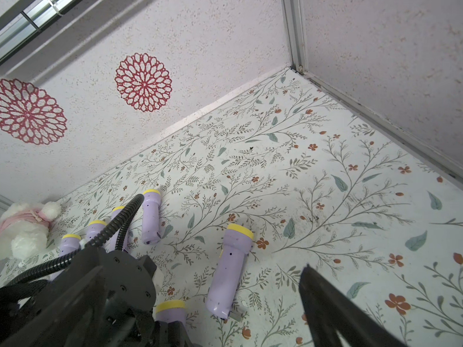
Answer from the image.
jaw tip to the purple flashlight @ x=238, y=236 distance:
22 centimetres.
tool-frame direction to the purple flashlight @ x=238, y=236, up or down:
Down.
